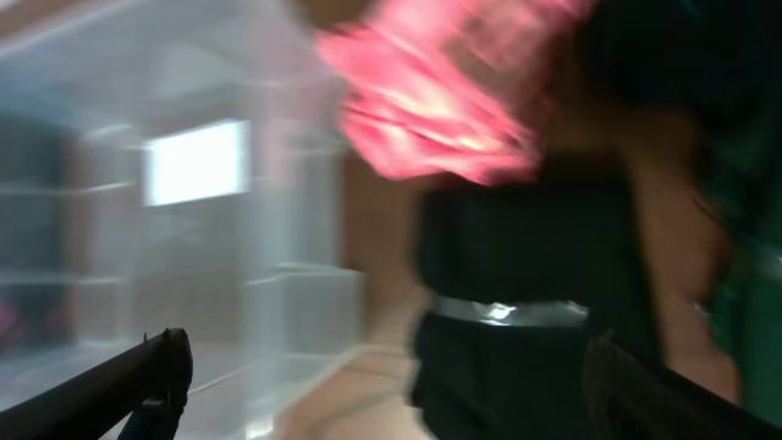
the dark garment near (x=526, y=243) fingertip range:
0.167 m
